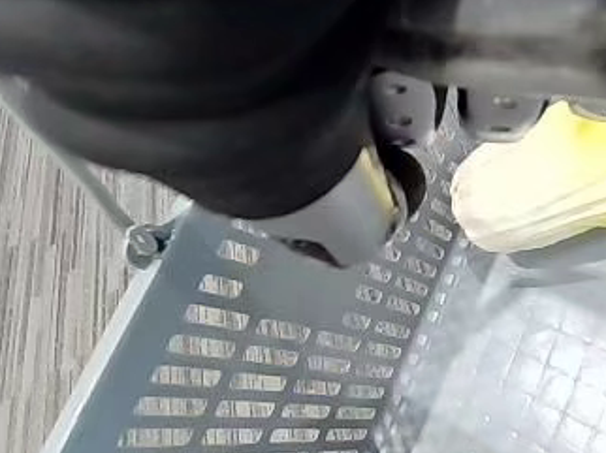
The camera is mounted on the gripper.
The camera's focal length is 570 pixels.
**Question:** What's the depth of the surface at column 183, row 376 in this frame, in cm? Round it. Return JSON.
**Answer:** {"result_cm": 29}

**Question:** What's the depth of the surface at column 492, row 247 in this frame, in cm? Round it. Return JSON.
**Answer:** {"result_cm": 35}

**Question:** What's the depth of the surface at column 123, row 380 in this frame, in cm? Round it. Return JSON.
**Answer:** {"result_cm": 26}

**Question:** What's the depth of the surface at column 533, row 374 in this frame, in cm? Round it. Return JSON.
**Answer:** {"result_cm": 33}

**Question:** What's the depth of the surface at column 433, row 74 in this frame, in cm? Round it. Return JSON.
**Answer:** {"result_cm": 7}

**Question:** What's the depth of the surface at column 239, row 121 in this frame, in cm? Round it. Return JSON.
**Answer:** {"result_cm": 7}

